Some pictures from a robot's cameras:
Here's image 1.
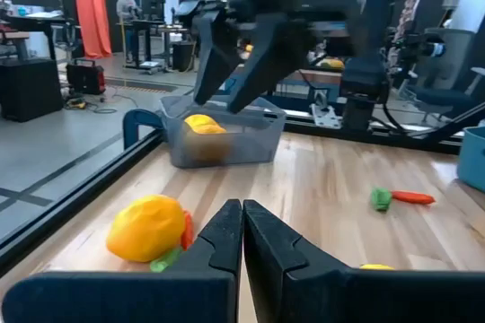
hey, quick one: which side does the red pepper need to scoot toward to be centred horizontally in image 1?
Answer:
left
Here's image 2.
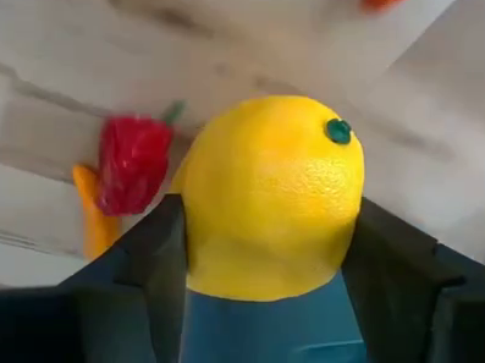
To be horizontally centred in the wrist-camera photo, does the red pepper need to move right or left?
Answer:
right
